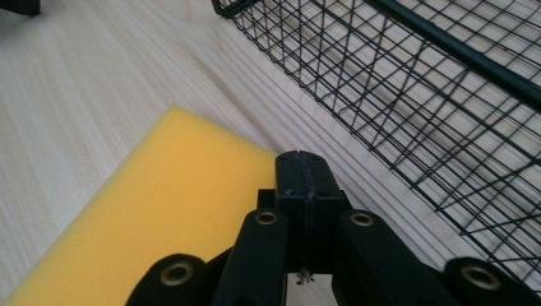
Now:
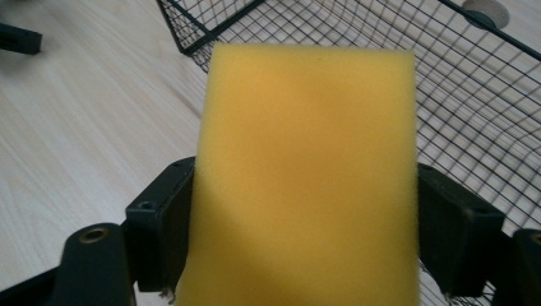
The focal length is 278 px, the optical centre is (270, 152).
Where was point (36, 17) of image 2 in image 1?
out of view
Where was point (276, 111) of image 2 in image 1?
out of view
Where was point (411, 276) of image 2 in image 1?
out of view
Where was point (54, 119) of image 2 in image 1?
[37, 97]
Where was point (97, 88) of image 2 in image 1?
[99, 59]
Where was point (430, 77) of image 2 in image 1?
out of view
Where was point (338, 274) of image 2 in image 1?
out of view
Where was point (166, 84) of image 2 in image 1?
[192, 56]
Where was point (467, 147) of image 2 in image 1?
out of view
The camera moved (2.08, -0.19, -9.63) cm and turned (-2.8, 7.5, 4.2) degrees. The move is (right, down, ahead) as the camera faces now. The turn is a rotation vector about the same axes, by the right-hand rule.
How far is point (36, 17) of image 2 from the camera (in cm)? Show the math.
Match in image 1: out of view, so can't triangulate
Depth ≈ 30.1 cm
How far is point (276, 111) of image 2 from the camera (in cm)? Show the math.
Match in image 1: out of view, so can't triangulate
Depth ≈ 8.6 cm
